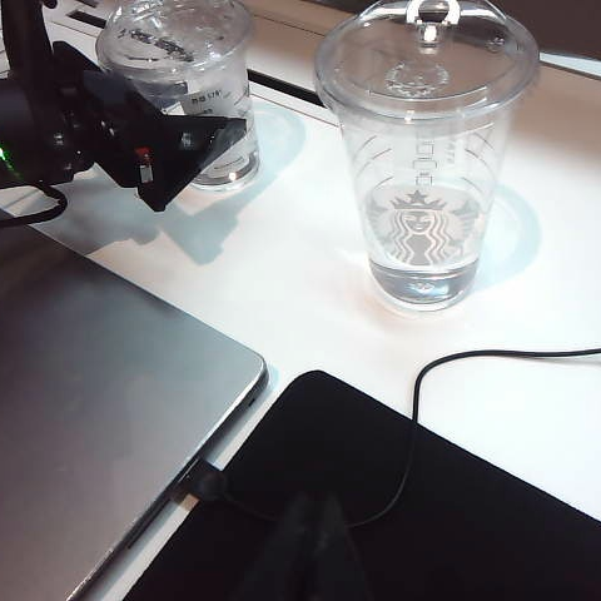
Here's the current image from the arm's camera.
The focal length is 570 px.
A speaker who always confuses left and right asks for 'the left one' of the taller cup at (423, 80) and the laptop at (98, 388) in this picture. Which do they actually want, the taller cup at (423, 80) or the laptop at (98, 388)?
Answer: the taller cup
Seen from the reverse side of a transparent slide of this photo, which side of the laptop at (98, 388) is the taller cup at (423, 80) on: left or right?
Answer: left
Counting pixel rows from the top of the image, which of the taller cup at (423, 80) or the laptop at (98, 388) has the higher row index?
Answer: the laptop
